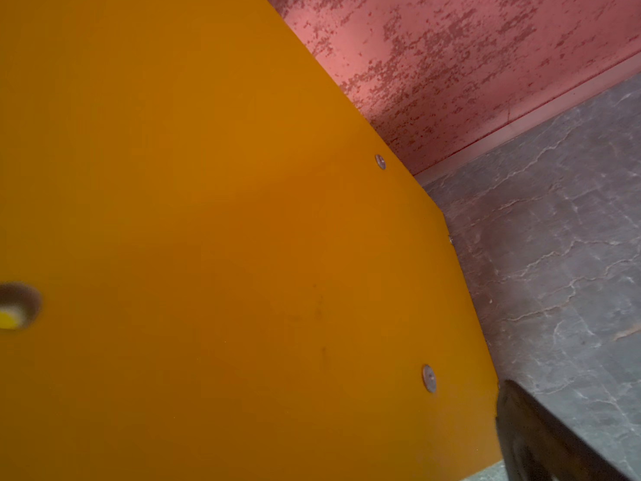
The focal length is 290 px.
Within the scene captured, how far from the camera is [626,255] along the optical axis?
18.9 cm

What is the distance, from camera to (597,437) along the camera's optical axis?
0.172 metres

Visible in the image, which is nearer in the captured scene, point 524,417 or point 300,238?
point 524,417

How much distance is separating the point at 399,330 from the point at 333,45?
0.727ft

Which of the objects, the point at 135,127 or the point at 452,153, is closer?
the point at 135,127

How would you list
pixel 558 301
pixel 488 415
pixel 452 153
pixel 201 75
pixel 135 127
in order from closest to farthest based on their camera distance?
pixel 135 127 < pixel 201 75 < pixel 488 415 < pixel 558 301 < pixel 452 153

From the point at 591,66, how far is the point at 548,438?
1.132ft

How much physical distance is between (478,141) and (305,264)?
30.8cm

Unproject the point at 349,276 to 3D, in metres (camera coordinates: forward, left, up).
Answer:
(0.114, -0.012, -0.013)

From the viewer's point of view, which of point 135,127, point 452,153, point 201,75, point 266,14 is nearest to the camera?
point 135,127

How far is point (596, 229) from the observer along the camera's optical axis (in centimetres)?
20.6

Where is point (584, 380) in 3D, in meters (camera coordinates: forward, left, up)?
(0.184, -0.181, -0.090)

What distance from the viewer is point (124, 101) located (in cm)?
7.2

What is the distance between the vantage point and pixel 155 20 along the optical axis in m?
0.089

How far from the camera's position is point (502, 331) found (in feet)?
0.749

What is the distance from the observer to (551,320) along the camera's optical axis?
208mm

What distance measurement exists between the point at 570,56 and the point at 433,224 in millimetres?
198

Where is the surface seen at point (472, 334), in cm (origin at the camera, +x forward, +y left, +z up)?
(20.9, -11.4, -6.6)

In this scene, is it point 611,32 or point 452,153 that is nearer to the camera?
point 611,32

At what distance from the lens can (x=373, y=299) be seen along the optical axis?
0.120m

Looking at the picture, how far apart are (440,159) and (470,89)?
90 millimetres

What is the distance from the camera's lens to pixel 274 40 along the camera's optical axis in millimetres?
140

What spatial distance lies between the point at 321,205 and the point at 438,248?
0.486ft
